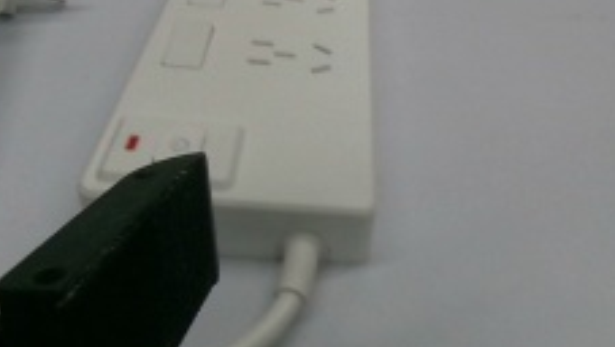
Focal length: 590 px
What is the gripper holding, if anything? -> Nothing
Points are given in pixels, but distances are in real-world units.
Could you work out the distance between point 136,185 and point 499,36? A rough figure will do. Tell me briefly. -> About 260 millimetres.
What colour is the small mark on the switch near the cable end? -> Red
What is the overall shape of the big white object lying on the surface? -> A long, flat rectangle
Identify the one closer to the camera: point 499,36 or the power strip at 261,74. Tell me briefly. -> the power strip at 261,74
